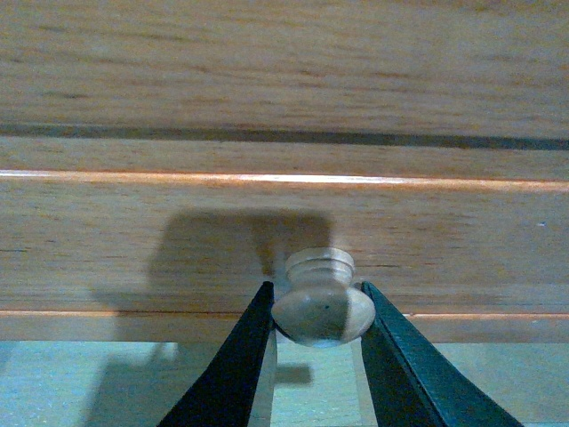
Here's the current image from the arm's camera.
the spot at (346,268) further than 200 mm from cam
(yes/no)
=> no
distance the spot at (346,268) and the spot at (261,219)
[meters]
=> 0.025 m
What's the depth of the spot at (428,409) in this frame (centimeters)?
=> 6.1 cm
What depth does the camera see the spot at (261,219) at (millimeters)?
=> 77 mm
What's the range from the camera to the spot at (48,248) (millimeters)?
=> 87 mm
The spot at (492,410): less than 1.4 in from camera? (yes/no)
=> no
